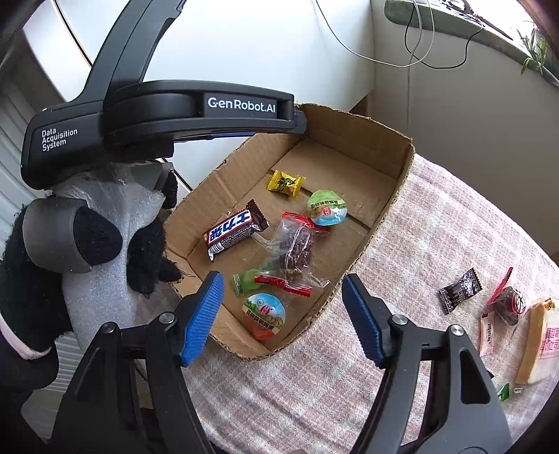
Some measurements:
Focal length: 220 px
What distance separates the surface at 401,64 from the camera? Use a full sentence. -> Relative to the camera, the surface at 401,64 sits at a depth of 0.399 m.
Given 0.4 m, is the surface at 460,234 nearer the camera than that? (Y/N) -> Y
Identify whichever of the surface at 234,86 and the surface at 236,293 lies farther from the camera. Use a full sentence. -> As for the surface at 234,86 and the surface at 236,293, the farther away is the surface at 236,293.
Farther one, the surface at 189,143 or the surface at 169,323? Use a full sentence. -> Of the two, the surface at 189,143 and the surface at 169,323, the farther is the surface at 189,143.
